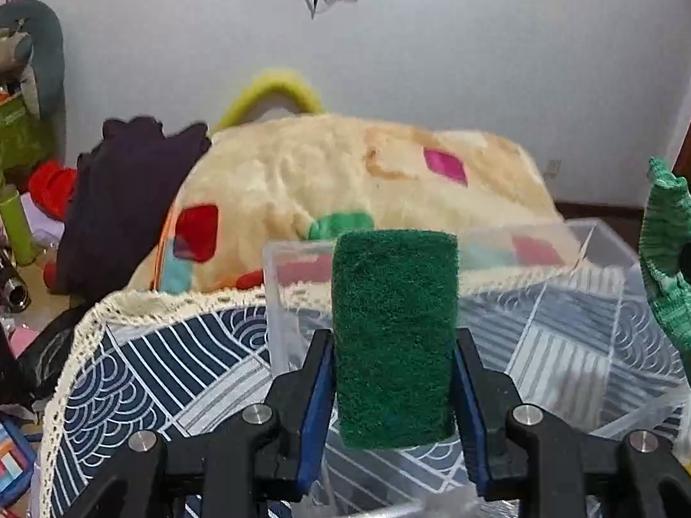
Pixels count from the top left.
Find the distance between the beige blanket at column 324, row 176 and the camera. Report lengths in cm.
62 centimeters
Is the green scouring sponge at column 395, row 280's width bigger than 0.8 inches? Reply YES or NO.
YES
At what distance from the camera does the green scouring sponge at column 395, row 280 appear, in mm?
102 millimeters
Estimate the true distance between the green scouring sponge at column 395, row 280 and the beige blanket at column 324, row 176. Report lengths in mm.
541 millimeters
